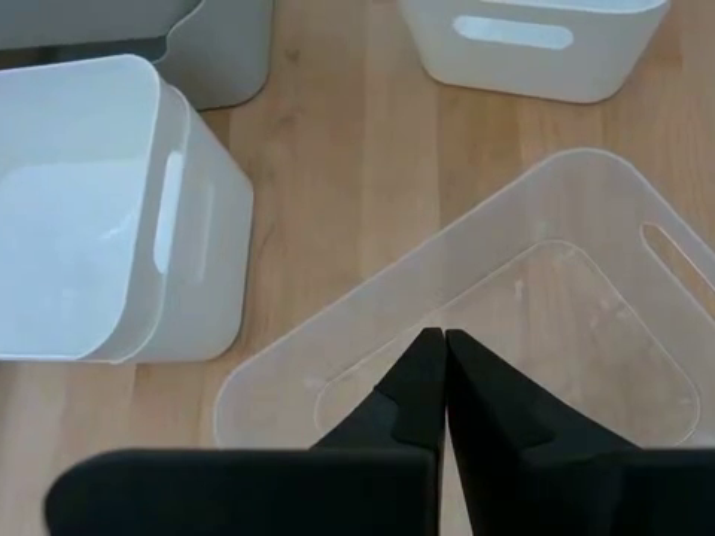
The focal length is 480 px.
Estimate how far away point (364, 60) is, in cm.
31.9
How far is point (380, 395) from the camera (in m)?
0.074
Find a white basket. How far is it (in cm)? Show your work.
Pixel: (550, 49)
Opposite edges: (420, 51), (642, 51)
Size in the image = 642 − 420 = 222 px
Real size ≈ 11.5 cm
Distance from the camera = focal length × real size ÷ size in the image = 480 × 11.5 ÷ 222 = 24.9 cm
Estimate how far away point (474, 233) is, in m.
0.275
